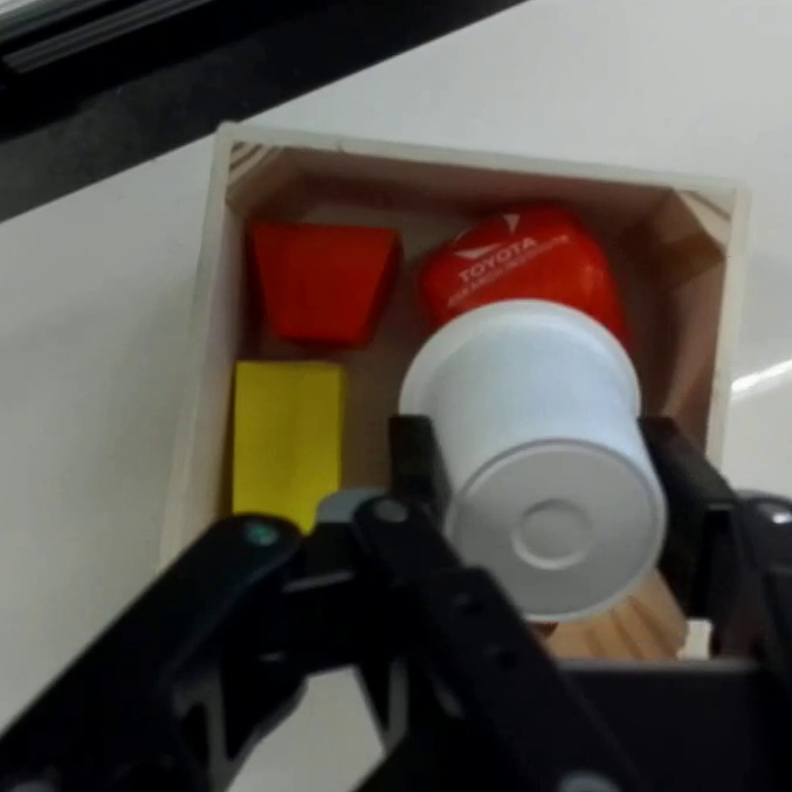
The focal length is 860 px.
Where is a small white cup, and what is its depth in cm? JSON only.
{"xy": [523, 386], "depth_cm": 14.9}
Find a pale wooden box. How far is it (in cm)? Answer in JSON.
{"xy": [663, 220], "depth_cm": 22.5}
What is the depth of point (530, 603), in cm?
14.7
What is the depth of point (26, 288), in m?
0.280
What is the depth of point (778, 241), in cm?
26.2
